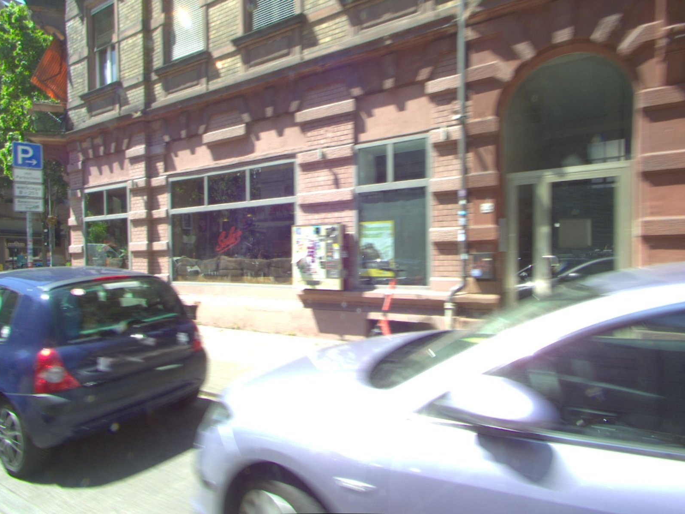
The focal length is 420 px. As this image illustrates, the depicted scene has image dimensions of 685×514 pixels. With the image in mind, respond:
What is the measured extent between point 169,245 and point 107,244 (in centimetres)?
265

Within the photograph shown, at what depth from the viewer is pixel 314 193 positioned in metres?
7.26

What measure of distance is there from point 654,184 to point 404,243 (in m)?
3.09

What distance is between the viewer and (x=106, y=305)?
3.76 metres

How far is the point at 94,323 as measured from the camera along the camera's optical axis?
136 inches

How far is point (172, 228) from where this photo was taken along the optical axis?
9722 millimetres

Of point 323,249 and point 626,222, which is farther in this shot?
point 323,249

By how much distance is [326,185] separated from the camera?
7.13 metres

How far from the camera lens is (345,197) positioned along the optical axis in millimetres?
7079

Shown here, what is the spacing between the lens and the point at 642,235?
4.83 meters

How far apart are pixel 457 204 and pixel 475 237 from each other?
51 centimetres

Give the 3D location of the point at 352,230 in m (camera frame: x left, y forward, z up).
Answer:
(-0.16, 6.95, 0.42)

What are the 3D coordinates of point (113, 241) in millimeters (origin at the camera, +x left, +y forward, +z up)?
(6236, 11281, 399)

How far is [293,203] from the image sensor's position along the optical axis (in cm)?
743

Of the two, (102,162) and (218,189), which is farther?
(218,189)

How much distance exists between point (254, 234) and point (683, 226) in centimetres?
1210

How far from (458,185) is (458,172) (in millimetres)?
176

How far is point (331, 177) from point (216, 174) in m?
2.79

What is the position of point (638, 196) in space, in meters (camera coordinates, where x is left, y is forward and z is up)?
(-3.36, 4.88, 0.66)

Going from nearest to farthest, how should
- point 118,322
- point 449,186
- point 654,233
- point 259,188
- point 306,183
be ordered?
point 118,322, point 654,233, point 449,186, point 306,183, point 259,188

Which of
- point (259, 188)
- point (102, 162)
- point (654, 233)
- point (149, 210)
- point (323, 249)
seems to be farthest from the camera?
point (259, 188)

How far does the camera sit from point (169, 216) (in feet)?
31.4

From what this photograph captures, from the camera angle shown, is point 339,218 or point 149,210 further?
point 149,210
